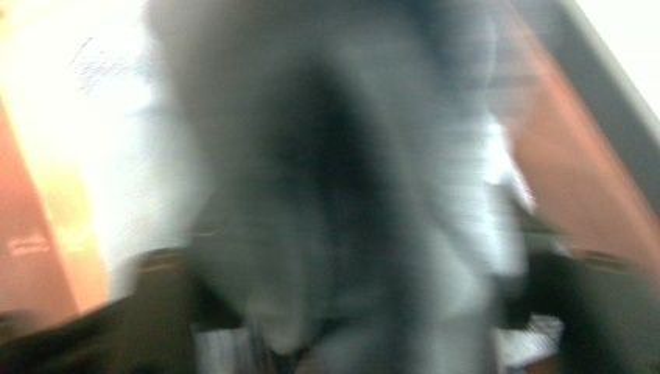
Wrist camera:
### Is pixel (575, 340) nearer to the camera than pixel (643, 125), or the other way round?
Pixel (575, 340)

### Can you measure pixel (575, 340) to pixel (643, 125)? No need to be exact.
17 cm

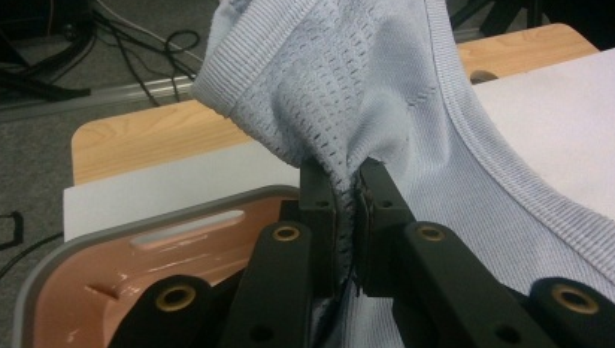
### Is the cloth @ (351, 90) nearer to the camera than pixel (6, 130), or the other way round?
The cloth @ (351, 90)

### Can you measure pixel (6, 130) to the cloth @ (351, 90)? No need to be exact.
137 cm

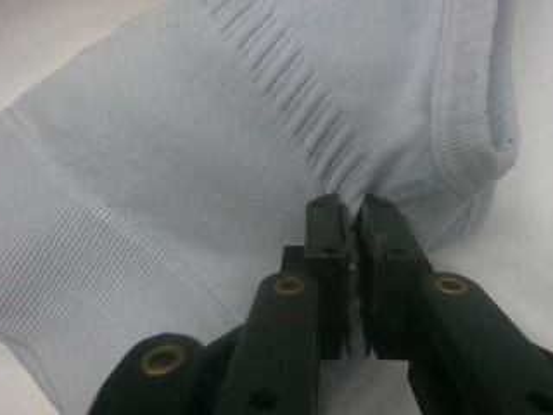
### Is pixel (391, 306) nearer to the camera than pixel (6, 211), or the other way round?
Pixel (391, 306)

### Can you measure pixel (391, 306) to the garment @ (206, 173)? No need to be exact.
7 cm

